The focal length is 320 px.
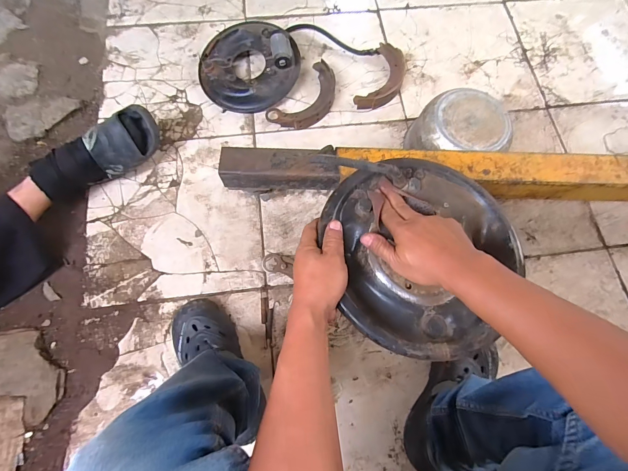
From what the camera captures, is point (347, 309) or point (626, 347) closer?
point (626, 347)

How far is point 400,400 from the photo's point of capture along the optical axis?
0.645m

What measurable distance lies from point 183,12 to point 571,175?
1074mm

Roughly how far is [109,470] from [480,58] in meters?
1.141

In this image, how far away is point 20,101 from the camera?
79.6cm

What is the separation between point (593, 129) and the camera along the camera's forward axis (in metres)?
0.863

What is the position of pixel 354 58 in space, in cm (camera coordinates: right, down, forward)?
(11.3, -50.0, 90.9)

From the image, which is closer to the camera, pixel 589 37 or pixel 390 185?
pixel 390 185

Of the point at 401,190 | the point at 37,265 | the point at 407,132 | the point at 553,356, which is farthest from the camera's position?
the point at 407,132

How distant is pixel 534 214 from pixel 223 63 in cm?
86.7

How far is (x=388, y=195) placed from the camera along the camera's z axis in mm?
438

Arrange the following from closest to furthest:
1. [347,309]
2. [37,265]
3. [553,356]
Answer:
[553,356]
[347,309]
[37,265]

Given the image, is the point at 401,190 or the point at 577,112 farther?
the point at 577,112

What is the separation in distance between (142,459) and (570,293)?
865 mm

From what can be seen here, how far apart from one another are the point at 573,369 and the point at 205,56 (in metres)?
0.978

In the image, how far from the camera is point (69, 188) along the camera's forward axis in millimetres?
705

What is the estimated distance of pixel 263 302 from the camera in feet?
2.292

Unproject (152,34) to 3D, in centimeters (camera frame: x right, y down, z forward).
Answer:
(-45.5, -56.7, 90.8)

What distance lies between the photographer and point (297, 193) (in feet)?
2.558

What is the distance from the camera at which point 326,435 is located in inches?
10.89

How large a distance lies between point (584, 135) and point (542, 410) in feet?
2.660

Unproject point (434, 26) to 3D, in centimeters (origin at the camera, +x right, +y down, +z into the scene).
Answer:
(35.0, -60.6, 93.4)

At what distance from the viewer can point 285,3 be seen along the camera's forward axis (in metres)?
0.956
